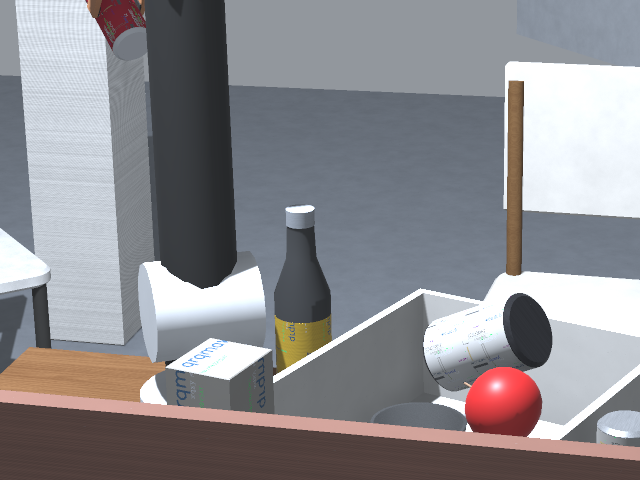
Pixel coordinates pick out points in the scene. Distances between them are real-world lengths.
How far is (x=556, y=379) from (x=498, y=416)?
0.222 meters

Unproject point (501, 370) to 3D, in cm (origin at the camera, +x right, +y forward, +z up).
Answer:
(17.1, 172.2, -12.3)

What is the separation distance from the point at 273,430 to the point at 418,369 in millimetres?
767

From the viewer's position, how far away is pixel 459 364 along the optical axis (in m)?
1.770

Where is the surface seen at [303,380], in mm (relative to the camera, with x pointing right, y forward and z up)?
(-16, 1792, -138)

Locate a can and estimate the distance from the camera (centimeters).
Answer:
(487, 340), 174.3 centimeters

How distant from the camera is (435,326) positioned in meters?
1.800

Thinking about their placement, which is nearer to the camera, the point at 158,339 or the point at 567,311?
the point at 158,339

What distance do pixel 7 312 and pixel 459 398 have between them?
265.6cm

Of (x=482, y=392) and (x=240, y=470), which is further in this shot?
(x=482, y=392)

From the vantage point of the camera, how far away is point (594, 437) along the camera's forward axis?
1.680 m

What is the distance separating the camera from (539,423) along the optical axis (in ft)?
6.313

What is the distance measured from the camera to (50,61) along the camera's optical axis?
4.063 m

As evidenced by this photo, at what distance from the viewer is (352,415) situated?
1.884 metres

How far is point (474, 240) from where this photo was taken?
490.7cm

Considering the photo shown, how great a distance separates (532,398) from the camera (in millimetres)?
1710

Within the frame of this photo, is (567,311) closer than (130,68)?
Yes

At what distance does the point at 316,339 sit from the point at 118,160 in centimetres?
228.4
